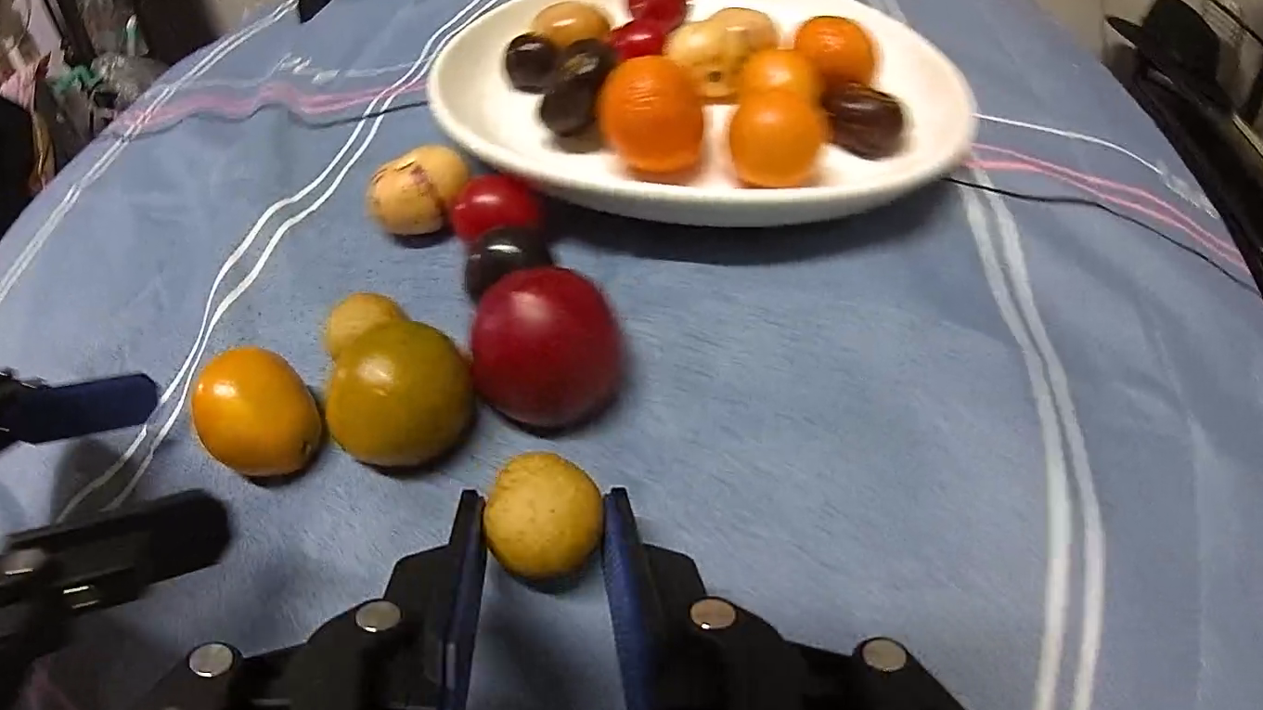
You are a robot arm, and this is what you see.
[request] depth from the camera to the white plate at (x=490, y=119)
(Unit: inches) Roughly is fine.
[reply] approximately 10 in
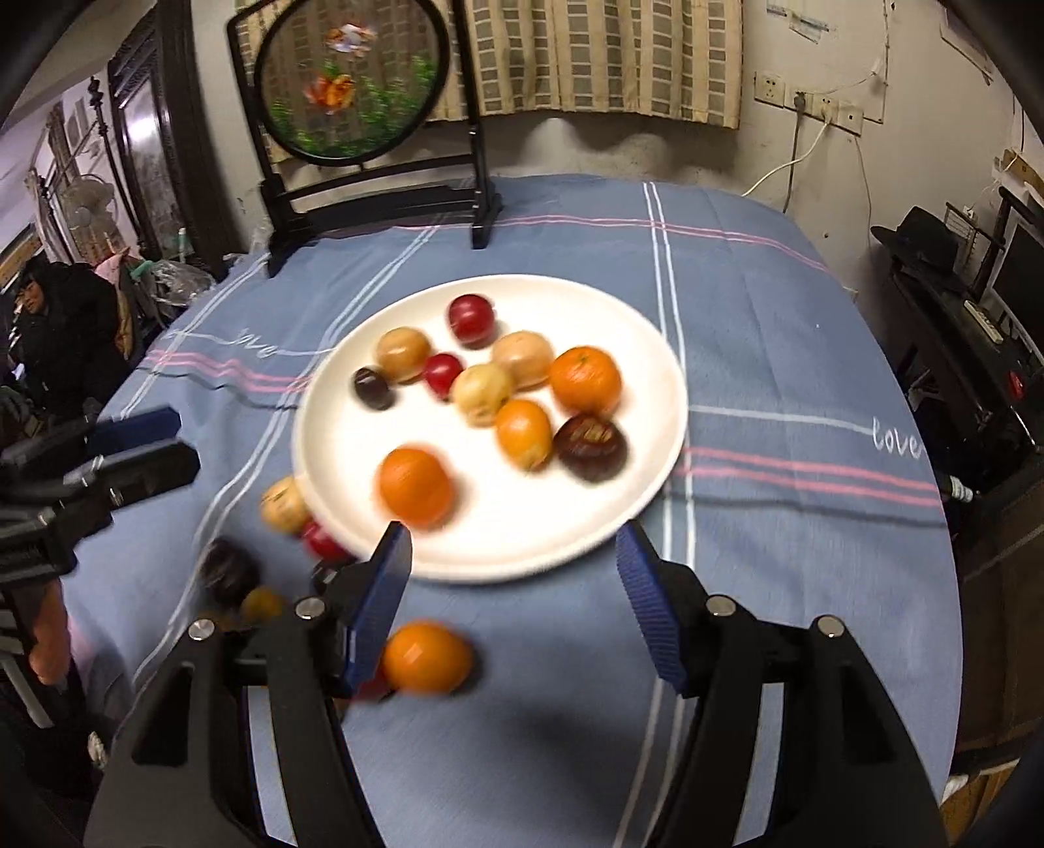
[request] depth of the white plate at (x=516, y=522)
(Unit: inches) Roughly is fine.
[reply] approximately 9 in
